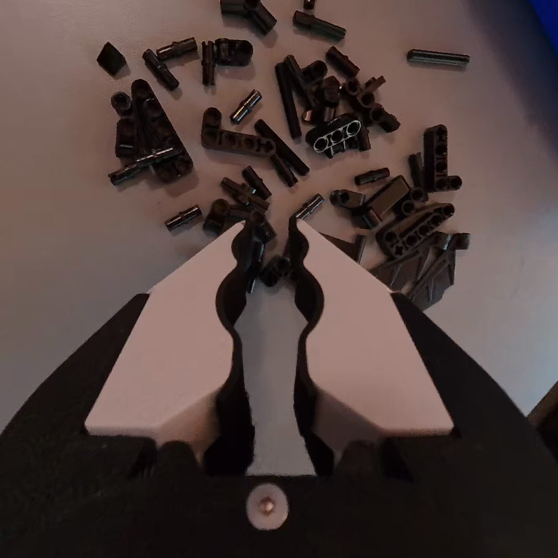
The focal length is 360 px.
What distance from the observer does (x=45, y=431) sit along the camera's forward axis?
63 mm

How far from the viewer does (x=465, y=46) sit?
170 millimetres

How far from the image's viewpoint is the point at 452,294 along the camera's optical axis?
196 mm

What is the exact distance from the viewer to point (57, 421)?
0.212 ft

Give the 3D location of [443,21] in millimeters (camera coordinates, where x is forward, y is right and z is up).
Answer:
(165, 77, 124)

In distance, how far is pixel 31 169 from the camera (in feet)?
0.450

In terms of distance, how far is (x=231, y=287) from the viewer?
0.100m

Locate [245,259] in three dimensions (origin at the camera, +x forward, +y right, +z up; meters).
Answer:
(0.117, -0.012, 0.007)

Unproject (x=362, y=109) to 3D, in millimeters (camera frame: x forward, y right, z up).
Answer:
(159, 37, 78)

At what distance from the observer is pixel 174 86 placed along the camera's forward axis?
0.140 metres

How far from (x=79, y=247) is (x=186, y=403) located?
0.110m

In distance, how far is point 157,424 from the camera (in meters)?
0.064

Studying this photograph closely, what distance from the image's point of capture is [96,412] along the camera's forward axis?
6.6 centimetres
